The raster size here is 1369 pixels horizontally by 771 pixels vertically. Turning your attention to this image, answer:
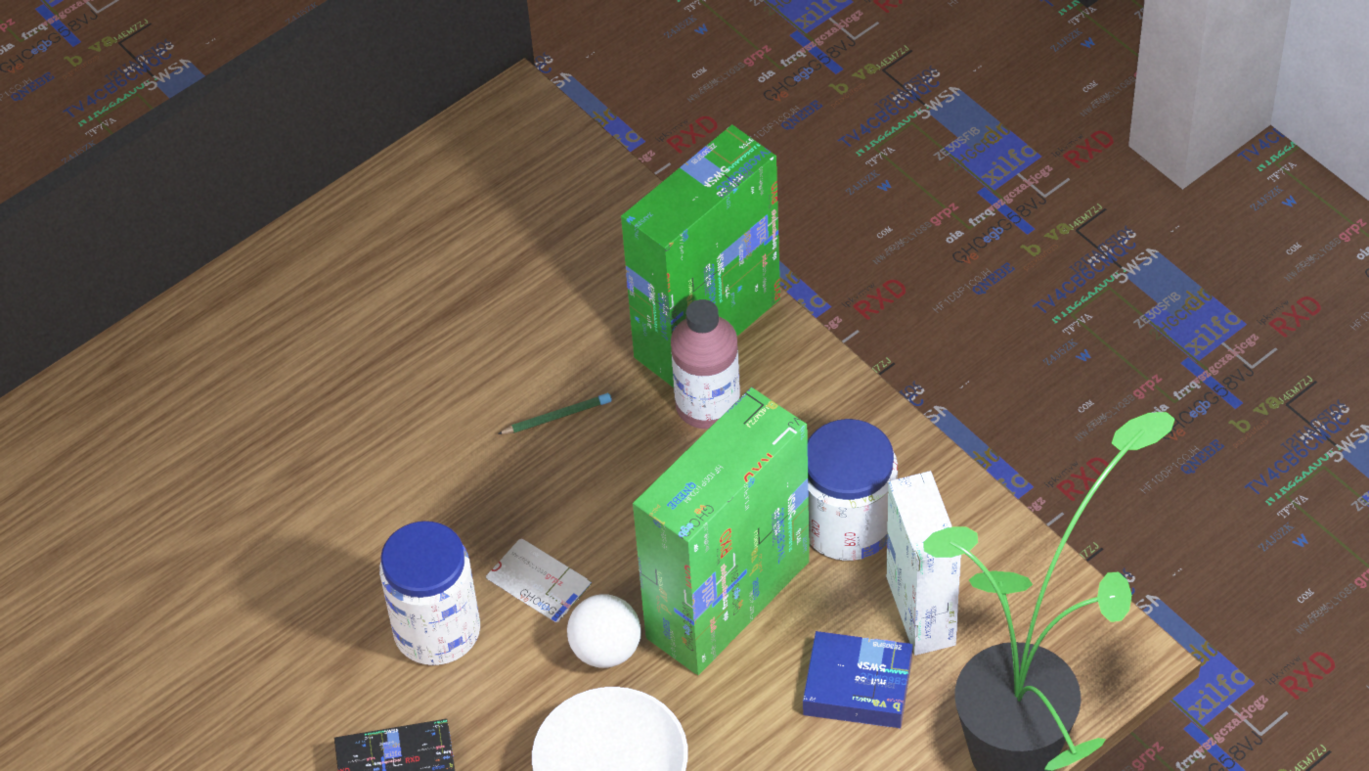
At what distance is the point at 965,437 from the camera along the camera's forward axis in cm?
405.4

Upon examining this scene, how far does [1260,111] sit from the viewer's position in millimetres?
4280

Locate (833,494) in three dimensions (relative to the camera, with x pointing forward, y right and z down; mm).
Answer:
(2894, 135, 99)

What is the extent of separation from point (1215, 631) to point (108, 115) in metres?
1.69

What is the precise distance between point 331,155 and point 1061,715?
3.229 feet

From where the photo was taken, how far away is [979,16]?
4.47 m

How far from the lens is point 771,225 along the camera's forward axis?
3.05 m

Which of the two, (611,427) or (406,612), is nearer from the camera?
(406,612)

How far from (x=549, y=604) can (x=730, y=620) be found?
0.18 m

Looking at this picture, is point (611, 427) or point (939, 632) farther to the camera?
point (611, 427)

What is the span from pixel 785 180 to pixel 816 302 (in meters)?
0.21

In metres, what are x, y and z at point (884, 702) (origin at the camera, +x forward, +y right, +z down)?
(2.857, 0.179, 0.284)

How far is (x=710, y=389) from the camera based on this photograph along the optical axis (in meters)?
3.02

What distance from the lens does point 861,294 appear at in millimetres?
4195

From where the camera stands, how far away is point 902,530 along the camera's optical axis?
2.83 metres

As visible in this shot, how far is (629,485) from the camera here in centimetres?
303.9

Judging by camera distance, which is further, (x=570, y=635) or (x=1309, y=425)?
(x=1309, y=425)
